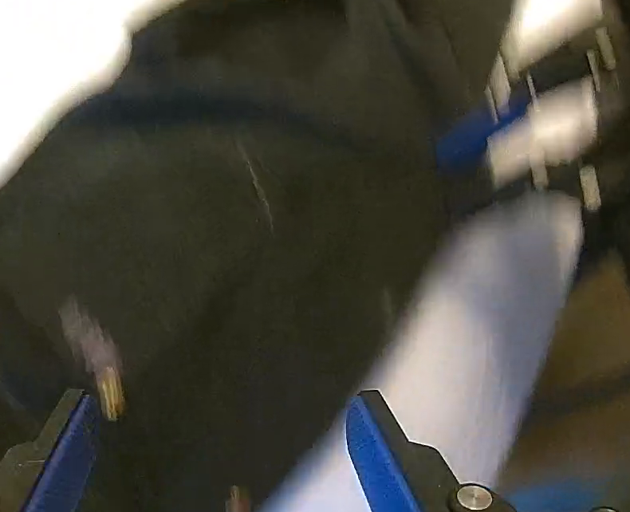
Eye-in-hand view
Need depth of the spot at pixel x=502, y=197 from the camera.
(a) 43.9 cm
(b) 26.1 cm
(b) 26.1 cm
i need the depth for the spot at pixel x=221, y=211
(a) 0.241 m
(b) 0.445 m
(a) 0.241 m
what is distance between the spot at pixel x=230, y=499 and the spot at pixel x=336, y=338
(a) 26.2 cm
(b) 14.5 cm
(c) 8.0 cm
(c) 8.0 cm
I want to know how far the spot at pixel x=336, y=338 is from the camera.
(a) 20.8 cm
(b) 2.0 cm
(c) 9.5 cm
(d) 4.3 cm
(a) 20.8 cm
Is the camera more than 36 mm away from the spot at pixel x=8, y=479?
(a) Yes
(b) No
(a) Yes
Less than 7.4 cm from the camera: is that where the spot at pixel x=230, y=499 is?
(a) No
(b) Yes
(a) No
